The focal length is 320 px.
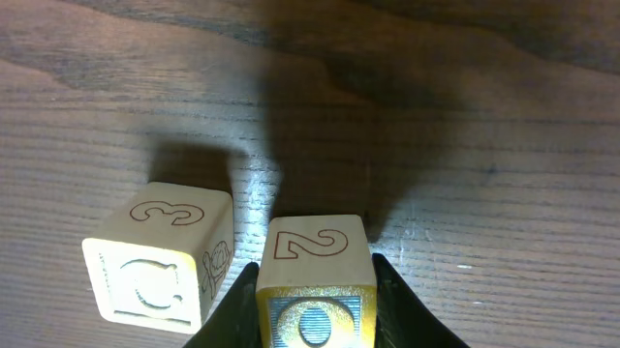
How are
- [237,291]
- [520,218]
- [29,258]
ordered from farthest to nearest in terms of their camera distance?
[29,258]
[520,218]
[237,291]

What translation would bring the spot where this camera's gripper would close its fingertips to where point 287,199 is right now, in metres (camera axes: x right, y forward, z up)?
(-0.006, 0.006, 0.026)

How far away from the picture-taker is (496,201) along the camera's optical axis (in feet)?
0.307

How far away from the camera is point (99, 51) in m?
0.087

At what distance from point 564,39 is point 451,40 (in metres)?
0.026

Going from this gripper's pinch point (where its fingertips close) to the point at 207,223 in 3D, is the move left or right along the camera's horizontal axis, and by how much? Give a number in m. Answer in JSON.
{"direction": "left", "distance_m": 0.027}

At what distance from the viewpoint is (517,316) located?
0.112 m

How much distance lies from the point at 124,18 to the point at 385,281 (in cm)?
9.5

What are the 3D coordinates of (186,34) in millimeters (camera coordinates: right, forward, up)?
(-32, 83, 37)

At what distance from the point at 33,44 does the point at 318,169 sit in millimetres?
88

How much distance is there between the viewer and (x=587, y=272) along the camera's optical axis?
10.1cm

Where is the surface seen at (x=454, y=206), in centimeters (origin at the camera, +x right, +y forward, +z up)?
(4.5, 9.6, -1.0)

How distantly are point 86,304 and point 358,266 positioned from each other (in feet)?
0.411

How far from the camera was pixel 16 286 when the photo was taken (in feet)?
0.439

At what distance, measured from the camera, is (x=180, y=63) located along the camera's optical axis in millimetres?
86

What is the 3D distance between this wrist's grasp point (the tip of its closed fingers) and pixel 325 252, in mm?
16

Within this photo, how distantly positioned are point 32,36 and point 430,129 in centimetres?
11.4

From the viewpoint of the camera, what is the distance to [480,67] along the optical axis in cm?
7.9

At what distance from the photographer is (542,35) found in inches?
2.92

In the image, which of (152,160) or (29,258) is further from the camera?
(29,258)

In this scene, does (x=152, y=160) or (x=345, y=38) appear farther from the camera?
(x=152, y=160)

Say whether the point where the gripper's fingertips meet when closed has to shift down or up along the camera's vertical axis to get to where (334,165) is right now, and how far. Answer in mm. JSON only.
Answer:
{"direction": "up", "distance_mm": 37}

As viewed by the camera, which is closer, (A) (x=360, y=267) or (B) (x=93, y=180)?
(A) (x=360, y=267)

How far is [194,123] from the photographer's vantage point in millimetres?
93

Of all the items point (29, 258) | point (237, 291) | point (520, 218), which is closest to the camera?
point (237, 291)

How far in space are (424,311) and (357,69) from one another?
5.9cm

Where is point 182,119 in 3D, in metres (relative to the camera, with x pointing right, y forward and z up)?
(-0.037, 0.093, 0.016)
